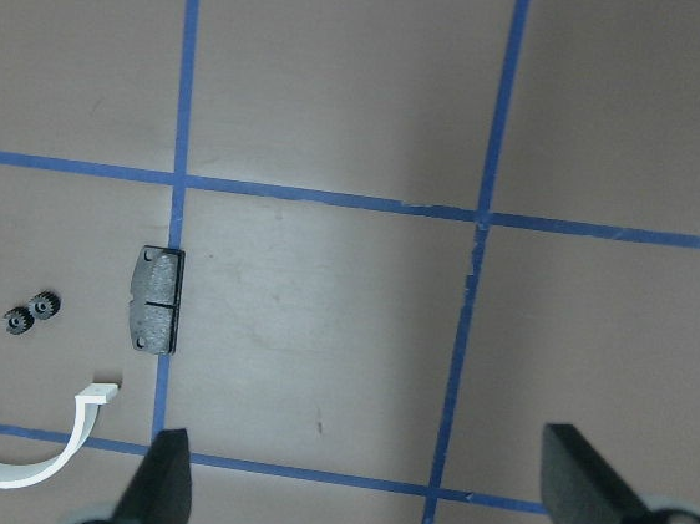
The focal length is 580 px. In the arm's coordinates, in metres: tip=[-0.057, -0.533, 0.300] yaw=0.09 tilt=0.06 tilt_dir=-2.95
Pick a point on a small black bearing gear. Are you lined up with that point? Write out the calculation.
Small black bearing gear: pixel (46, 303)
Spot straight below the gripper: (359, 258)
Offset right in the image ≈ -0.255 m
Offset up in the image ≈ -0.033 m
Image right, in the arm's axes = (cos(yaw), sin(yaw)) = (cos(0.09), sin(0.09)) = (0.996, 0.090)
Image up, in the arm's axes = (-sin(yaw), cos(yaw)) = (-0.090, 0.996)
Move = offset right * image right + offset up * image up = -0.255 * (0.996, 0.090) + (-0.033) * (-0.090, 0.996) = (-0.251, -0.056) m
Target = tip + move = (-0.057, -0.533) + (-0.251, -0.056) = (-0.308, -0.589) m
Length of the move = sqrt((-0.251)^2 + (-0.056)^2) = 0.257 m
Lined up (within 0.02 m)? 0.257 >= 0.02, so no
